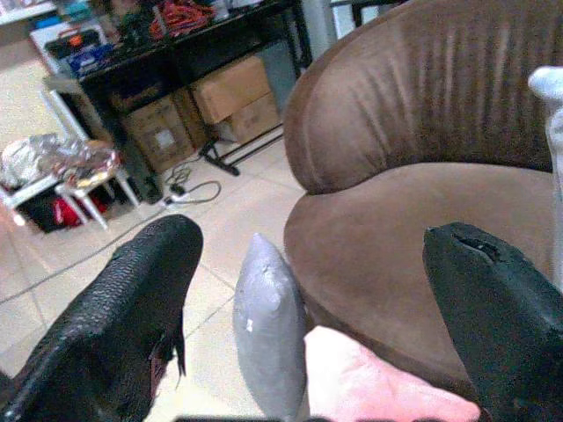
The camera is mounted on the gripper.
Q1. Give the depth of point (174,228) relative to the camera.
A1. about 0.086 meters

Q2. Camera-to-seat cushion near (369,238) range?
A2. about 0.688 meters

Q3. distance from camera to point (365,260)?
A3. about 0.654 meters

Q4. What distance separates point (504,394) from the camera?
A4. about 0.068 meters

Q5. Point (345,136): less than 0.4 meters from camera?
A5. no

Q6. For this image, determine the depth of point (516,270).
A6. about 0.070 meters

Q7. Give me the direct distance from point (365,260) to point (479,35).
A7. about 0.543 meters

